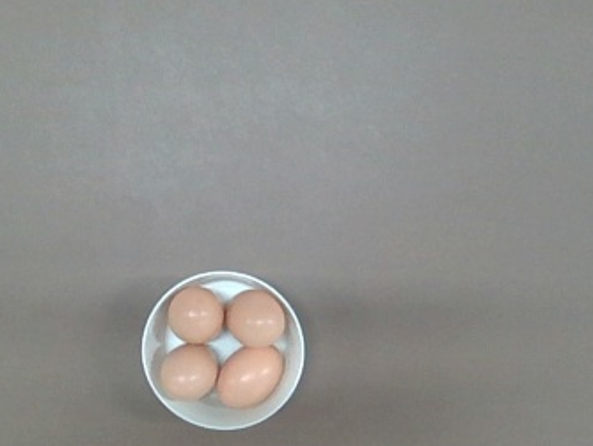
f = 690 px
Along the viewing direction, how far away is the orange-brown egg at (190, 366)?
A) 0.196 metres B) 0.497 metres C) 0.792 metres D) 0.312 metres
B
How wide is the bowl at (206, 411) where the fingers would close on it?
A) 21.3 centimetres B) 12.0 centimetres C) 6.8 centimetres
B
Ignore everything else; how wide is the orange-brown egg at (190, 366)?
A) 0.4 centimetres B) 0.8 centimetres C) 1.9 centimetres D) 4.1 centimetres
D
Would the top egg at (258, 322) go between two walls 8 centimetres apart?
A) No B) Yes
B
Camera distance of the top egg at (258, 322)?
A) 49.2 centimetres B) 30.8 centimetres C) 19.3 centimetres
A
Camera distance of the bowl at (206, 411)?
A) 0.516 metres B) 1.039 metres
A
